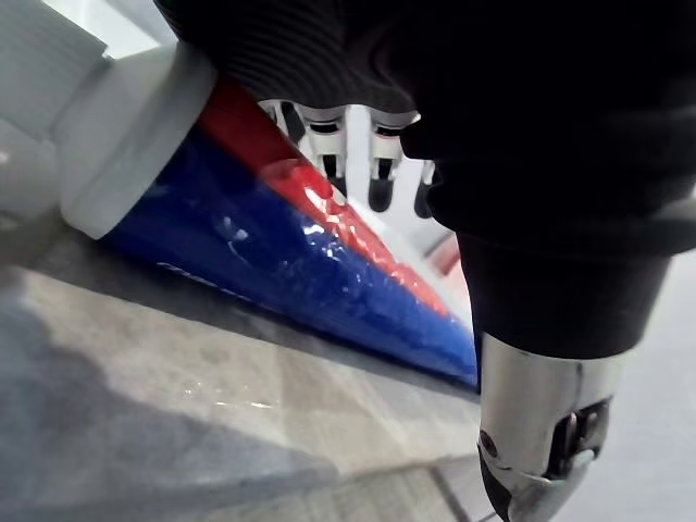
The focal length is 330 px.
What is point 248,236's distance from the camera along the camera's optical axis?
2.88 inches

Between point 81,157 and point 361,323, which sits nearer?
point 81,157

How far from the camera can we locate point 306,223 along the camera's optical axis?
0.274 ft

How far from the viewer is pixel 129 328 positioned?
71 millimetres

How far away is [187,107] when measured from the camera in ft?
0.201

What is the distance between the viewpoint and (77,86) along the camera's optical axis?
0.066 metres

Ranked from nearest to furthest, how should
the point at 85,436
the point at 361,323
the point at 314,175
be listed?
the point at 85,436, the point at 314,175, the point at 361,323

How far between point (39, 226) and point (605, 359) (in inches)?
4.67

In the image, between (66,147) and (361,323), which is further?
(361,323)

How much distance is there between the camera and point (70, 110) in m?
0.067

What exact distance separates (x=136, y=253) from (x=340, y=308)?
64 millimetres

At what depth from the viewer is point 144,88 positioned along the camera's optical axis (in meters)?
0.063

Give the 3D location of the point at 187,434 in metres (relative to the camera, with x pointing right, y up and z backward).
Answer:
(-0.036, -0.034, -0.069)

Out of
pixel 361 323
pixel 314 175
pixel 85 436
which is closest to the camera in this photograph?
pixel 85 436

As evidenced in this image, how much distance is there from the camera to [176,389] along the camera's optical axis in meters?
0.070

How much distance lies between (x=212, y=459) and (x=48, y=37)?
91 millimetres

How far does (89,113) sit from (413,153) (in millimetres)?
68

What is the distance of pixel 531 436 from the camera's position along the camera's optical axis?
0.069 m

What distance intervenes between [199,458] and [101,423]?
21 mm

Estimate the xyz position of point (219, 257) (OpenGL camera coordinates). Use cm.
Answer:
(-3.2, 0.3, -7.5)

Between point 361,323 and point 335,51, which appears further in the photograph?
point 361,323

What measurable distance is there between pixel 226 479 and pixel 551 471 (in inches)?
2.73

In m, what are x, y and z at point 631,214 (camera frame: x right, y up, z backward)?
(0.038, 0.008, -0.046)
